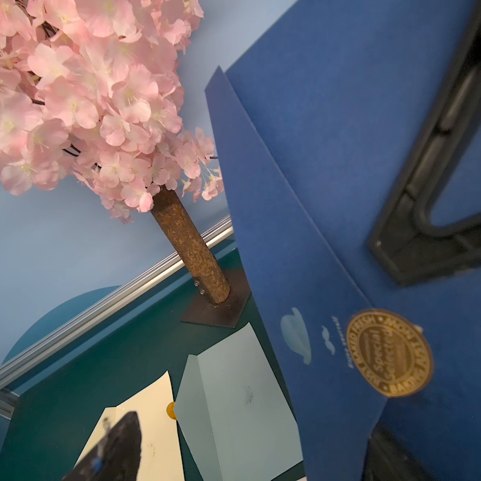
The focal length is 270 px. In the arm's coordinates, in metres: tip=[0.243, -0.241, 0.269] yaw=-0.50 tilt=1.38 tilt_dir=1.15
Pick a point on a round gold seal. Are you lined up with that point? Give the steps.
Round gold seal: pixel (388, 351)
Where the gripper would land, going straight down: below the picture
Error right in the picture ≈ 0.048 m
Error up in the picture ≈ -0.001 m
Picture right, in the arm's axes = (cos(yaw), sin(yaw)) = (cos(-0.50), sin(-0.50)) = (0.878, -0.479)
Picture up, in the arm's axes = (-sin(yaw), cos(yaw)) = (0.479, 0.878)
Move = error right × picture right + error up × picture up = 0.048 × (0.878, -0.479) + (-0.001) × (0.479, 0.878) = (0.042, -0.024) m
Target = tip + move = (0.243, -0.241) + (0.042, -0.024) = (0.285, -0.265) m
Distance to move = √(0.042² + (-0.024)²) = 0.048 m
Lined up (within 0.02 m)? 0.048 ≥ 0.02, so no
